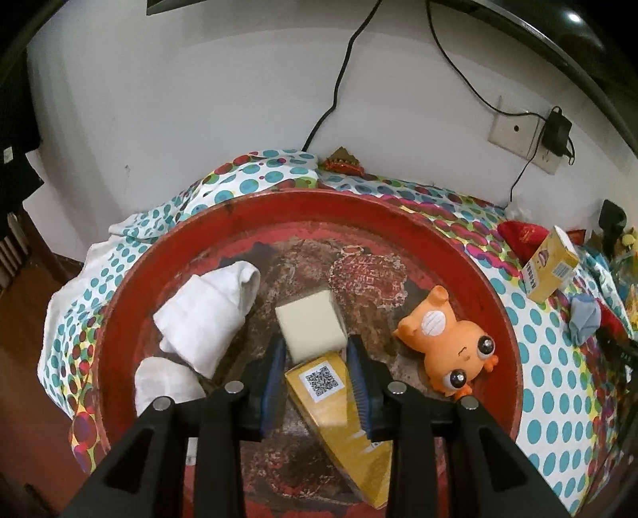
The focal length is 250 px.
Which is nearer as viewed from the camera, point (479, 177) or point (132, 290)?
point (132, 290)

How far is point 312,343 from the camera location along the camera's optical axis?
0.117 metres

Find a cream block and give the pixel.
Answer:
[311, 325]

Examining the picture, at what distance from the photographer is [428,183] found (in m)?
0.364

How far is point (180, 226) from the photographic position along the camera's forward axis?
0.204 meters

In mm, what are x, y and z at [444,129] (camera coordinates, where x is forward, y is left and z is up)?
(287, -198, 222)

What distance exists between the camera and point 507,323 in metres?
0.151

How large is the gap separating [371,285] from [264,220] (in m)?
0.129

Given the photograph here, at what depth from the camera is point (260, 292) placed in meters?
0.207

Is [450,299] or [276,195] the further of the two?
[276,195]

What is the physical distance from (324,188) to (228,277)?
0.213 meters

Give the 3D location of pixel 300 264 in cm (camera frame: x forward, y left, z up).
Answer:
(23.1, 1.4, 1.0)

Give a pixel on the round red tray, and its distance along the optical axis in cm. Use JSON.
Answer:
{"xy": [307, 207], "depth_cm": 25.8}

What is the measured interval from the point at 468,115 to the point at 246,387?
1.374 ft

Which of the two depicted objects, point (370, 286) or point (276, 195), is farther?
point (276, 195)

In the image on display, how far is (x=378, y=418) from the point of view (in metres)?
0.065

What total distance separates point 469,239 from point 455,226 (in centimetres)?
2.9

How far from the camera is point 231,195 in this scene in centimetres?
28.3

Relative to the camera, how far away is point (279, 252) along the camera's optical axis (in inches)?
9.43

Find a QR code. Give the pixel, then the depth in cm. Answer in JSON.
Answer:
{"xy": [322, 380], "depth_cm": 11.3}
